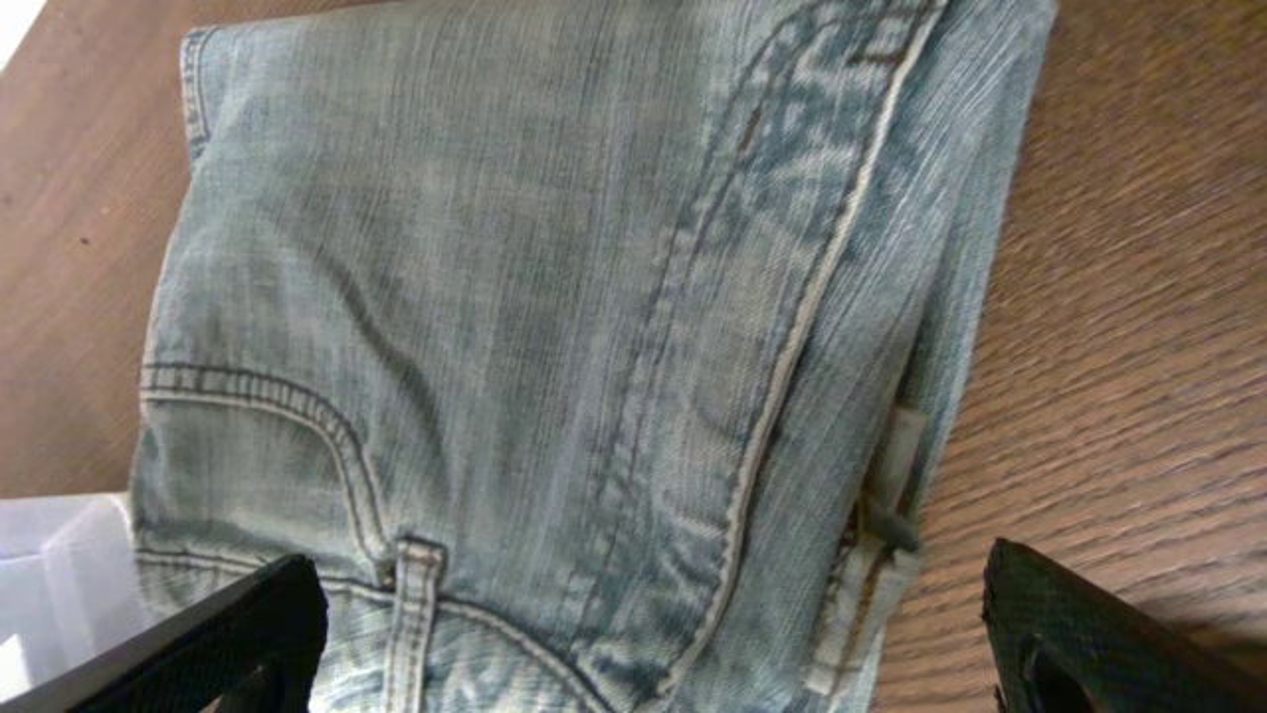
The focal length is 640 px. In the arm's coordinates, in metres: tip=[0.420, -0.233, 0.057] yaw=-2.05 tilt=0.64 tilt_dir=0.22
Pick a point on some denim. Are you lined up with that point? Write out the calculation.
Denim: at (569, 294)
Spot straight below the gripper: (697, 544)
Error right in the image ≈ -0.035 m
Error up in the image ≈ 0.052 m
Image right, in the arm's axes = (cos(yaw), sin(yaw)) = (cos(-2.05), sin(-2.05)) = (-0.461, -0.887)
Image up, in the arm's axes = (-sin(yaw), cos(yaw)) = (0.887, -0.461)
Move = error right * image right + error up * image up = -0.035 * (-0.461, -0.887) + 0.052 * (0.887, -0.461) = (0.062, 0.007) m
Target = tip + move = (0.420, -0.233) + (0.062, 0.007) = (0.482, -0.226) m
Length of the move = sqrt(0.062^2 + 0.007^2) = 0.062 m
Lined up (within 0.02 m)? 0.062 >= 0.02, so no
